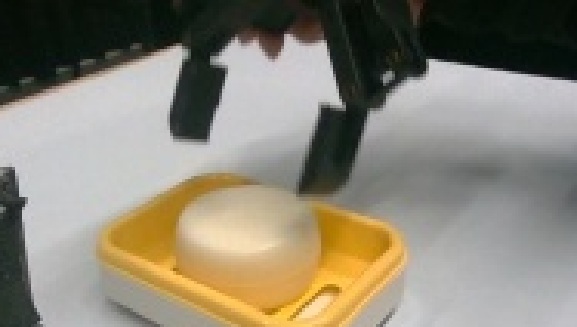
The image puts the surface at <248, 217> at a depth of 305 millimetres.
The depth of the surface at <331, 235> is 332 millimetres.
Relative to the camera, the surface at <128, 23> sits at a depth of 2524 millimetres.
